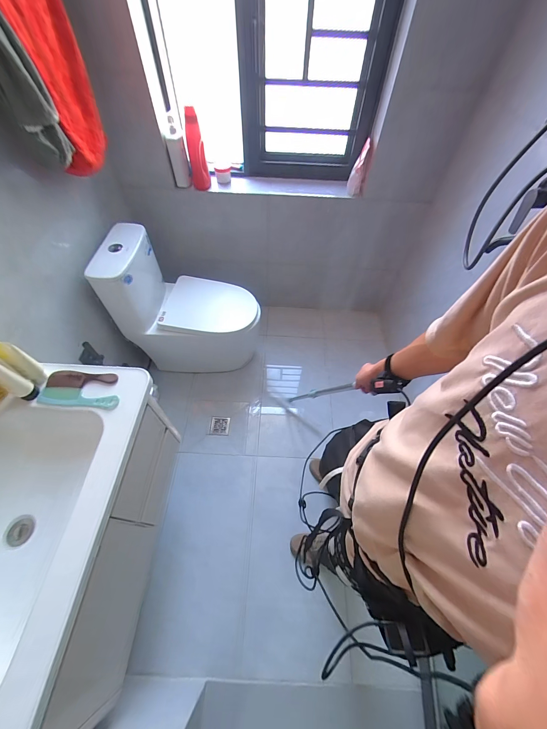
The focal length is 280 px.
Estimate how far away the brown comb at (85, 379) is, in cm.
76.7
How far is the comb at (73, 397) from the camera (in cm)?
74.4
